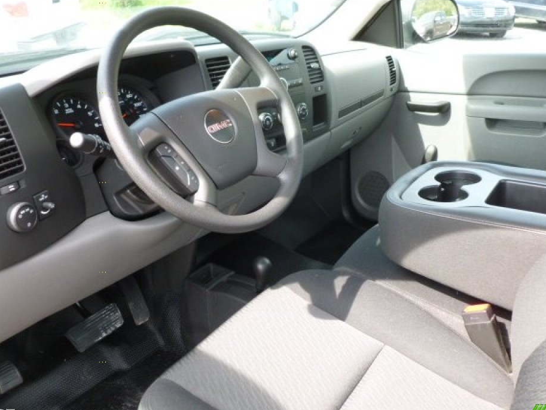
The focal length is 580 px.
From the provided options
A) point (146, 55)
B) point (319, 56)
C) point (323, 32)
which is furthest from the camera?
point (323, 32)

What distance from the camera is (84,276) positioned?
1.34 metres

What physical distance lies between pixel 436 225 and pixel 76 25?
109 cm

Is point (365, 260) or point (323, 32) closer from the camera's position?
point (365, 260)

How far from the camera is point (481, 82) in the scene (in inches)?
90.5

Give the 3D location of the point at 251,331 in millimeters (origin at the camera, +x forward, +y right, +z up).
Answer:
(1224, -45, -266)

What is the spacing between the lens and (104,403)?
1.72 metres

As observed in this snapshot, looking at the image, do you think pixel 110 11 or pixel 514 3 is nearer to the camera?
pixel 110 11

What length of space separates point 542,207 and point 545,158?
2.76 ft

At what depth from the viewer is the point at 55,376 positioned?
1.73 meters

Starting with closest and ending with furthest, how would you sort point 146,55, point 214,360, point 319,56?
point 214,360
point 146,55
point 319,56

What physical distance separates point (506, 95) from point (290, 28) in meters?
0.92

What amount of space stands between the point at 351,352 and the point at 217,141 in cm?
51

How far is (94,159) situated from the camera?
1.33 meters

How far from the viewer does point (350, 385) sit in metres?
1.10

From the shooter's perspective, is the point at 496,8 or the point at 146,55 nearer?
the point at 146,55

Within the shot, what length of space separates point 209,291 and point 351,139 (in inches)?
37.6

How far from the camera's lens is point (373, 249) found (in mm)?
1587

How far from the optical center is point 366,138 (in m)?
2.67

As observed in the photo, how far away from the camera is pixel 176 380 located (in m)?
1.11

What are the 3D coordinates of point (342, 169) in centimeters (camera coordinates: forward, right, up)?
(270, 33, 17)

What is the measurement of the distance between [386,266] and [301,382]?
1.61 feet

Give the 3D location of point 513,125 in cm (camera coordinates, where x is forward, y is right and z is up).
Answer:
(227, 95, 31)
